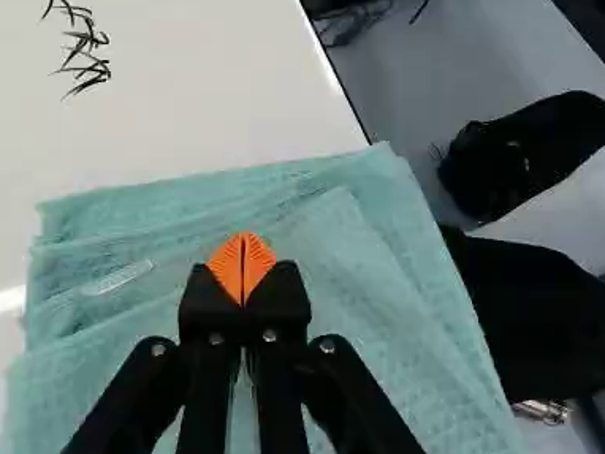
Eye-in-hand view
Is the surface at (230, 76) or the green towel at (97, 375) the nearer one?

the green towel at (97, 375)

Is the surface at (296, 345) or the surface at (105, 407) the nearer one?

the surface at (105, 407)

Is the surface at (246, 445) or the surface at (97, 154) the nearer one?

the surface at (246, 445)

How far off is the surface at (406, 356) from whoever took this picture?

20.6 cm

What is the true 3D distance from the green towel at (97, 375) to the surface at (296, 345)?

11.0 cm

